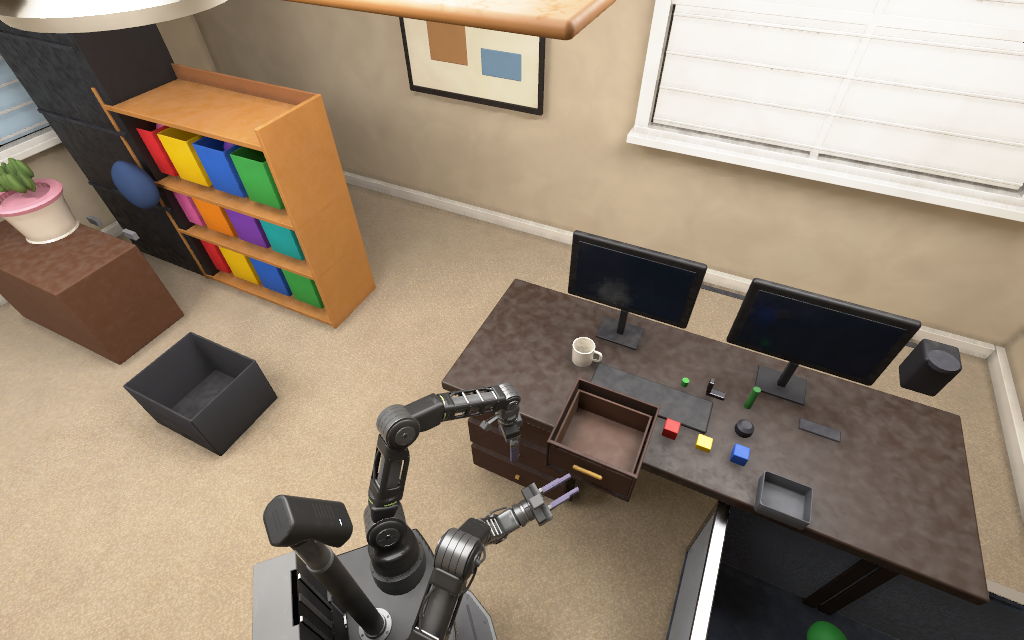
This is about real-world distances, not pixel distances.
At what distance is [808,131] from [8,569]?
14.449ft

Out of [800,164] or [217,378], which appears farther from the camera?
[217,378]

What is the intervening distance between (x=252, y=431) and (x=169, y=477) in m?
0.43

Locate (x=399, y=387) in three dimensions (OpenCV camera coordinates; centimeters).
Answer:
(-66.2, 39.7, 294.0)

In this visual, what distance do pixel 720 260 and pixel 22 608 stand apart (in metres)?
4.10

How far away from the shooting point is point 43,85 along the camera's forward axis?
2.88 meters

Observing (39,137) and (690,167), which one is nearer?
(690,167)

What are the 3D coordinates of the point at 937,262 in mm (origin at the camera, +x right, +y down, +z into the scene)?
(2404, -325, 2825)

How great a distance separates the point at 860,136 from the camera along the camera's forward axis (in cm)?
254.3

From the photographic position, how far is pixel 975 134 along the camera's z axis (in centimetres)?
233.7

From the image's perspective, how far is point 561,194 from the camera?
3.64 metres

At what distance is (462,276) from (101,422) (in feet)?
7.50

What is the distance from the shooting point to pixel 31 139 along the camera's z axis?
10.797ft

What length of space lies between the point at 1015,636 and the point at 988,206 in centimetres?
189.0

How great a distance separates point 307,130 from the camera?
2559 millimetres

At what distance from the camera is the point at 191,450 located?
8.764 ft

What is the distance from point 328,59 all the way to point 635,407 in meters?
3.52

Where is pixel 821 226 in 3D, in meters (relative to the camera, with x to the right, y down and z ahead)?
(1.842, -0.556, 2.975)

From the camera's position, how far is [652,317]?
199.6cm

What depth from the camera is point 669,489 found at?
2.49 metres

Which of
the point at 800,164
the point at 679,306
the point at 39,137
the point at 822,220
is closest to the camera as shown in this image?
the point at 679,306

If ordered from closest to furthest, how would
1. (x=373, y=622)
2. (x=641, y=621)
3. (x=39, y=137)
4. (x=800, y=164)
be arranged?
(x=373, y=622), (x=641, y=621), (x=800, y=164), (x=39, y=137)

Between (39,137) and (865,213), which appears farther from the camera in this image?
(39,137)
